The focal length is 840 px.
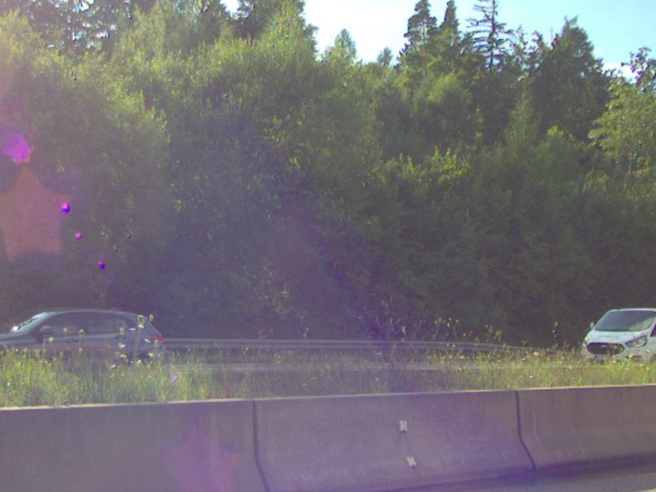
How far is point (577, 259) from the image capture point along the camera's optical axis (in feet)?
164

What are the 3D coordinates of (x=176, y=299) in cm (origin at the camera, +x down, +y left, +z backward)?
(199, 593, -3271)

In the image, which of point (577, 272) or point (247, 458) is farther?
point (577, 272)

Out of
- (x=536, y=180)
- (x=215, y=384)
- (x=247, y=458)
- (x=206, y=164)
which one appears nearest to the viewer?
(x=247, y=458)

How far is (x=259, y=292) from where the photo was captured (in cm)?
3499

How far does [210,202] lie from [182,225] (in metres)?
1.82

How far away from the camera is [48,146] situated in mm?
28009

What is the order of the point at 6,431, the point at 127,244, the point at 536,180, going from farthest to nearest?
the point at 536,180, the point at 127,244, the point at 6,431

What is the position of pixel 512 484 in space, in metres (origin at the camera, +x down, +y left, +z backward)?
(2.12, -1.64, -8.12)

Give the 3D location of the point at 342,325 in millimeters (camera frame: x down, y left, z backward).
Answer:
(3445, -563, -38989)

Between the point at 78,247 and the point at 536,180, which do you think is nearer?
the point at 78,247

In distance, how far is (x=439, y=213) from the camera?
1768 inches

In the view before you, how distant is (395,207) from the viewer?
135 feet

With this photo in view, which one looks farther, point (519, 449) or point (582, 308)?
point (582, 308)

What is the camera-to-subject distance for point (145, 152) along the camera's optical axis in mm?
30627

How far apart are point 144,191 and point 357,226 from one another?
10.3m

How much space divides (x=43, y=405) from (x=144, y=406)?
0.85 m

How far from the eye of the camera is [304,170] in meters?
34.3

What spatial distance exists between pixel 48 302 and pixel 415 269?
793 inches

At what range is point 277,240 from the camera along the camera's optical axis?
34659 mm

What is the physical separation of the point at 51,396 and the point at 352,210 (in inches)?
1254

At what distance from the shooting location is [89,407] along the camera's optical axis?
606 cm

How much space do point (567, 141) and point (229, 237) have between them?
95.0 feet
